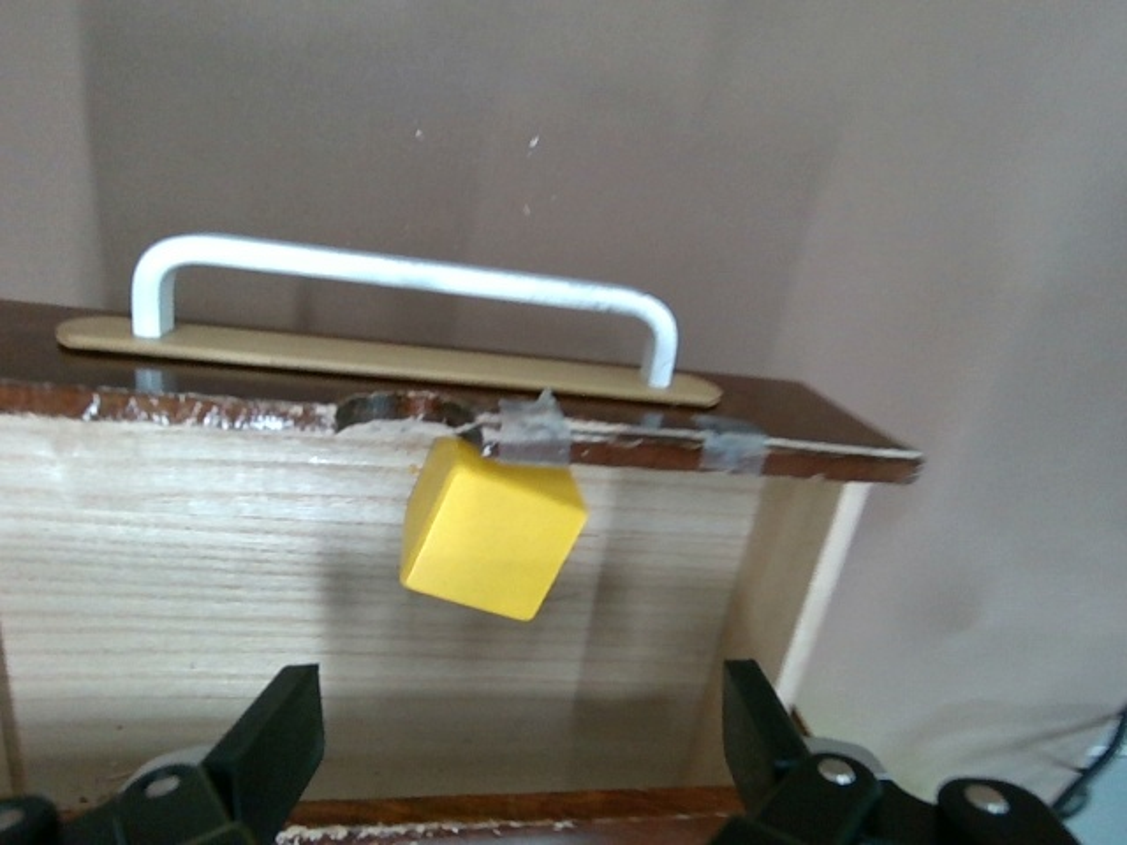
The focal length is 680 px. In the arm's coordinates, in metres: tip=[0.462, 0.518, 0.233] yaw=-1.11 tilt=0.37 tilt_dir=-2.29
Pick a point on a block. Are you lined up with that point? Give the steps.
Block: at (490, 529)
Going straight down, the gripper lands at: (505, 537)
Gap right in the picture ≈ -0.005 m
Gap up in the picture ≈ 0.004 m
Picture right, in the arm's axes = (cos(yaw), sin(yaw)) = (cos(-1.11), sin(-1.11)) = (0.445, -0.896)
Picture up, in the arm's axes = (-sin(yaw), cos(yaw)) = (0.896, 0.445)
Move = gap right × picture right + gap up × picture up = -0.005 × (0.445, -0.896) + 0.004 × (0.896, 0.445) = (0.001, 0.006) m
New position = tip + move = (0.462, 0.518) + (0.001, 0.006) = (0.463, 0.524) m
Length of the move = √(0.001² + 0.006²) = 0.006 m
Lined up (within 0.02 m)? 0.006 < 0.02, so yes
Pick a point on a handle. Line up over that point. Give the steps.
Handle: at (185, 250)
Going straight down, the gripper lands at: (505, 537)
Gap right in the picture ≈ -0.081 m
Gap up in the picture ≈ 0.088 m
Picture right, in the arm's axes = (cos(yaw), sin(yaw)) = (cos(-1.11), sin(-1.11)) = (0.445, -0.896)
Picture up, in the arm's axes = (-sin(yaw), cos(yaw)) = (0.896, 0.445)
Move = gap right × picture right + gap up × picture up = -0.081 × (0.445, -0.896) + 0.088 × (0.896, 0.445) = (0.043, 0.112) m
New position = tip + move = (0.462, 0.518) + (0.043, 0.112) = (0.505, 0.630) m
Length of the move = √(0.043² + 0.112²) = 0.120 m
Lined up before the move (within 0.02 m)? 0.120 ≥ 0.02, so no
